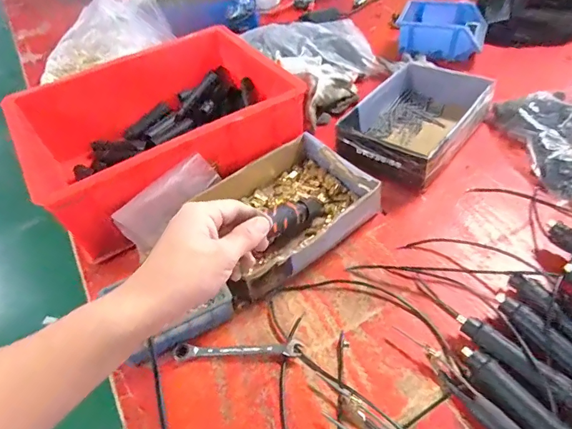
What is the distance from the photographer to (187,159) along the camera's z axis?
580mm

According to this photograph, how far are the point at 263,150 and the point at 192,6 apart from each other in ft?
2.10

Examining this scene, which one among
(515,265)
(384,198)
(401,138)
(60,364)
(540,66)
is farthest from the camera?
(540,66)

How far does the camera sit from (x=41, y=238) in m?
2.13

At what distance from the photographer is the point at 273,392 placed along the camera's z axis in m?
0.46

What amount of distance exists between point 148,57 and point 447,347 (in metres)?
0.67

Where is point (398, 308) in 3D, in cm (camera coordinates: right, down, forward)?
(14.1, 11.8, 51.5)

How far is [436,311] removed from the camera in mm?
509

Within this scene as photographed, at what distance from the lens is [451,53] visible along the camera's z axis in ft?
2.91

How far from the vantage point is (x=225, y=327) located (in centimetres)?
52.2

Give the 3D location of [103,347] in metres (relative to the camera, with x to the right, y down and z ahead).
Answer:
(-0.135, 0.099, 0.305)

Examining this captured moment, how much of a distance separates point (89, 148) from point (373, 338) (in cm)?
60.9

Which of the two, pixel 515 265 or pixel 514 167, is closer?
pixel 515 265

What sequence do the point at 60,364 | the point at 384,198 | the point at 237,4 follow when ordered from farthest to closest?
the point at 237,4, the point at 384,198, the point at 60,364

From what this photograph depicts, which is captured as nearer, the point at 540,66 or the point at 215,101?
the point at 215,101

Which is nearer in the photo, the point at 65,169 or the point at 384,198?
the point at 384,198

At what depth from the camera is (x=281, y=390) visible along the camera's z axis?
1.498ft

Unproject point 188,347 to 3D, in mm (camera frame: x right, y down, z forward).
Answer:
(-117, 160, 496)

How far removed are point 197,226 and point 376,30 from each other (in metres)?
0.92

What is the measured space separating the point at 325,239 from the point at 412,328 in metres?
0.15

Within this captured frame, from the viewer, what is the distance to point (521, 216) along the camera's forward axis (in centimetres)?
59.9

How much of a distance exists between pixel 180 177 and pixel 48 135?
0.962 feet

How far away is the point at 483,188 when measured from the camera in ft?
2.11
